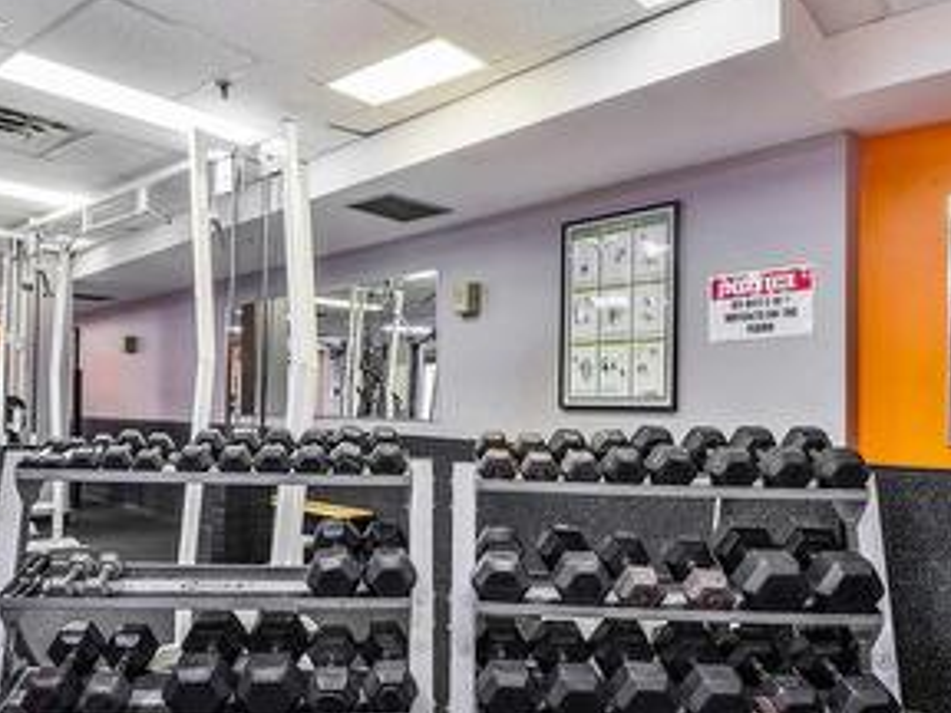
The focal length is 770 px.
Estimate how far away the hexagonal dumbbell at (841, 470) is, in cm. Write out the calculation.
Edges: (812, 470), (868, 470)
True size ≈ 17.7 cm
Size in the image = 868 − 812 = 56 px
Depth = focal length × true size ÷ size in the image = 770 × 17.7 ÷ 56 = 243.4 cm
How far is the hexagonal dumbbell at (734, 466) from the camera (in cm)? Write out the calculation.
Edges: (704, 469), (758, 469)
True size ≈ 17.0 cm
Size in the image = 758 − 704 = 54 px
Depth = focal length × true size ÷ size in the image = 770 × 17.0 ÷ 54 = 242.4 cm
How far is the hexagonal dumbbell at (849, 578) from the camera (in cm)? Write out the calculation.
Edges: (807, 582), (883, 583)
True size ≈ 23.0 cm
Size in the image = √((883 − 807)² + (583 − 582)²) = 76 px
Depth = focal length × true size ÷ size in the image = 770 × 23.0 ÷ 76 = 233.0 cm
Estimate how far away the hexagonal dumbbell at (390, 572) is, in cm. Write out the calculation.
Edges: (365, 572), (416, 573)
True size ≈ 15.8 cm
Size in the image = √((416 − 365)² + (573 − 572)²) = 51 px
Depth = focal length × true size ÷ size in the image = 770 × 15.8 ÷ 51 = 238.5 cm
